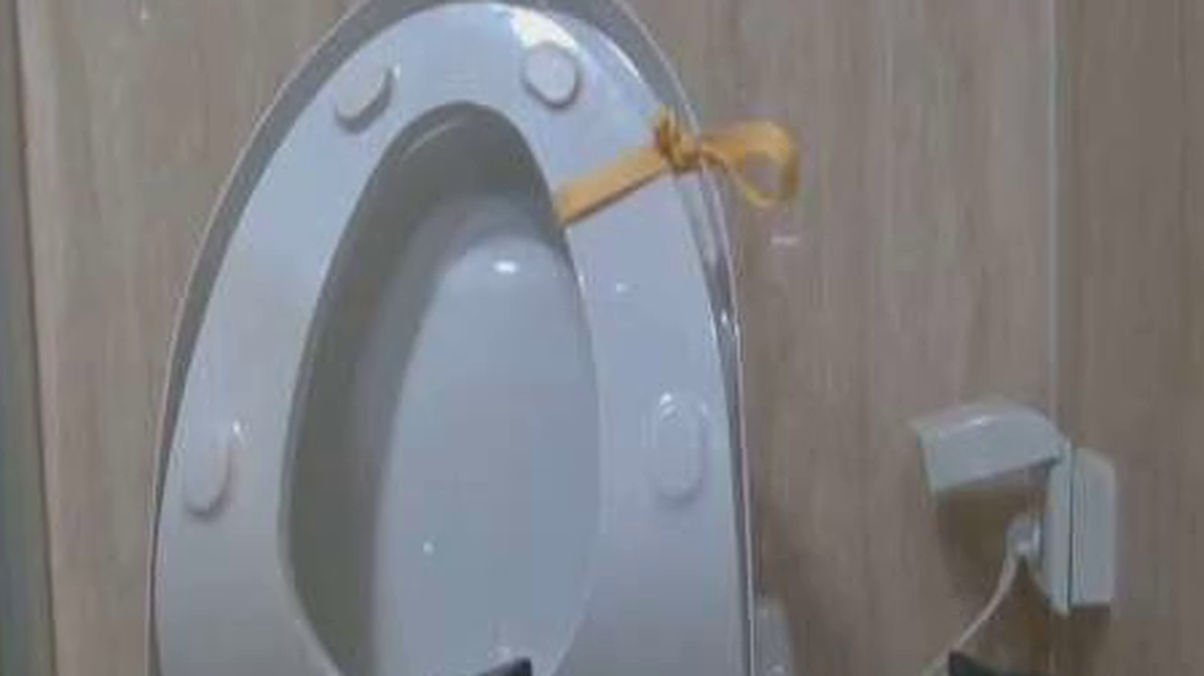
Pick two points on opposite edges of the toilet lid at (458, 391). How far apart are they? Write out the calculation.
True size ≈ 34.0 cm
Endpoints: (168, 406), (736, 377)
Apparent size = √((736 − 168)² + (406 − 377)²) = 569 px
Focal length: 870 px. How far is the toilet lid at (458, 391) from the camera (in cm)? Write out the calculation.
Depth = focal length × true size / apparent size = 870 × 34.0 / 569 = 52.0 cm
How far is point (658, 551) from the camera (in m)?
0.460
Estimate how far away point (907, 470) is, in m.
0.806
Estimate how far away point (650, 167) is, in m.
0.495
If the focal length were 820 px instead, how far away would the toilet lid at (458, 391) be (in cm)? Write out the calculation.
Depth = focal length × true size / apparent size = 820 × 34.0 / 569 = 49.0 cm
